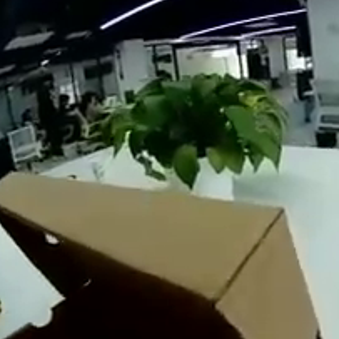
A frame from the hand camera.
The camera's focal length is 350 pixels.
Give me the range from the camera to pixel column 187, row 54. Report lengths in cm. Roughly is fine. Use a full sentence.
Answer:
The distance between the lens and pixel column 187, row 54 is 601 centimetres.
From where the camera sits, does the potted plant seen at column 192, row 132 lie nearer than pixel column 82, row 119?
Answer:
Yes
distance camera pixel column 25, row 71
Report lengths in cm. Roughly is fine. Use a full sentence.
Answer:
Relative to the camera, pixel column 25, row 71 sits at a depth of 612 centimetres.
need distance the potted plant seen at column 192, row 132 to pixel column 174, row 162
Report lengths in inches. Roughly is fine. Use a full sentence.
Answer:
Measured in 3D, the distance from the potted plant seen at column 192, row 132 to pixel column 174, row 162 is 3 inches.
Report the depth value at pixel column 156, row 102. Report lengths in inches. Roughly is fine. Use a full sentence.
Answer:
The distance between the lens and pixel column 156, row 102 is 25 inches.
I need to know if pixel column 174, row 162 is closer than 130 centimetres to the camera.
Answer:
Yes
